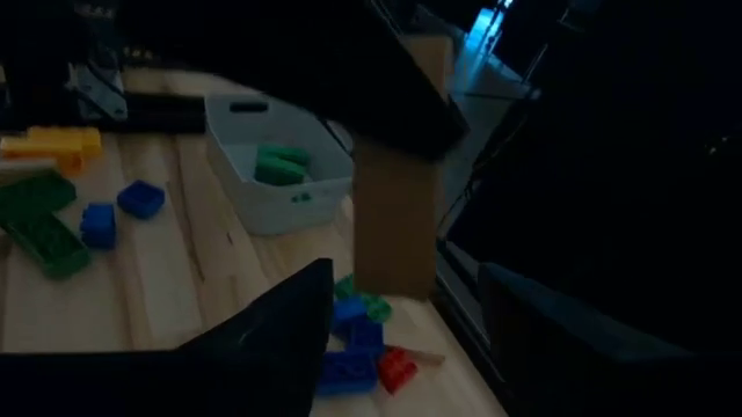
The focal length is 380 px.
How far forward, along the gripper's axis, is the blue brick located at [140, 200] from the tips of the jaws, in m? Roughly is fine. Tell me briefly.
Answer: That'd be 0.27 m.
How far forward, along the gripper's axis, is the pale plastic bin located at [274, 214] from the tips of the jaws, in m? Roughly is fine. Tell me briefly.
Answer: That'd be 0.30 m.
am i left of the pale plastic bin
Write 1 for yes and 0 for no.
Answer: 0
For the blue brick located at [140, 200], what's the left/right correction for the gripper, in m? Roughly is fine. Tell me briefly.
Answer: 0.26 m to the left, approximately.
